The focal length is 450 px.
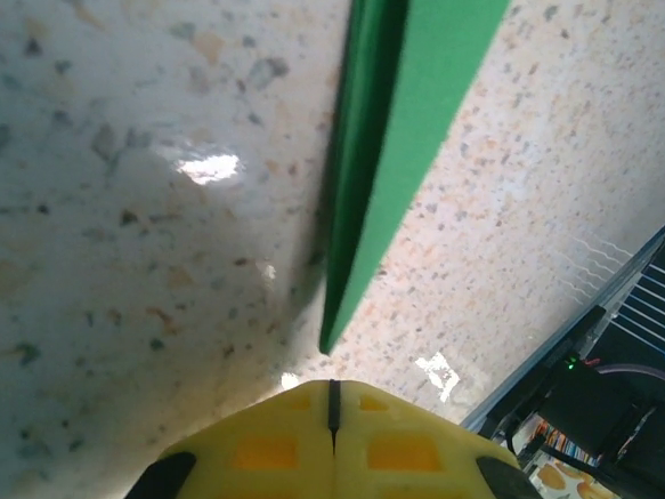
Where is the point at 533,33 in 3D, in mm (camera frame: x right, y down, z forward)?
(42, -45, 91)

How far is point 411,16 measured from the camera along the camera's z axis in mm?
60

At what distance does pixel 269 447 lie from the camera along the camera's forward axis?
7.0 centimetres

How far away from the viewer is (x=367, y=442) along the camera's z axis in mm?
68

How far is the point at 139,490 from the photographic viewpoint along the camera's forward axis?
5.5 centimetres

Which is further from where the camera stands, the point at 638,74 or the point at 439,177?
the point at 638,74

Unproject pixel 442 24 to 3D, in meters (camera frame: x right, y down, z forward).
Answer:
(0.016, -0.033, 0.064)

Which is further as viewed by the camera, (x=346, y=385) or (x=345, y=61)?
(x=346, y=385)

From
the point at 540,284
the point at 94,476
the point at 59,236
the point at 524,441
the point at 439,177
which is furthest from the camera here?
the point at 524,441

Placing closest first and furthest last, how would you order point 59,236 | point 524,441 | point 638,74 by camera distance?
point 59,236
point 638,74
point 524,441

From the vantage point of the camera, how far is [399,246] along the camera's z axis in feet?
0.33

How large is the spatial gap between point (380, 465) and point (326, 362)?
0.04 m

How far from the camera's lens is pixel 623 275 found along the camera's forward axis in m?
0.47

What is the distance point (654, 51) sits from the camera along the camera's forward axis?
15.1cm

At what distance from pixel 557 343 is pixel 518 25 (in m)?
0.37

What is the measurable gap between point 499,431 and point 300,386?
12.95 inches

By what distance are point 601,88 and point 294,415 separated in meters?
0.13

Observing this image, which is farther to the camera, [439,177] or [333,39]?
[439,177]

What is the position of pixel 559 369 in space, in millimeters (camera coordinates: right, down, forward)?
(196, 103, 383)

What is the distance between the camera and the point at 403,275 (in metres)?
0.11

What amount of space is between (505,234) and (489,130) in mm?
55

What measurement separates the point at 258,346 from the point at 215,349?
0.01m

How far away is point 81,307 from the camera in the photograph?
5.4 centimetres
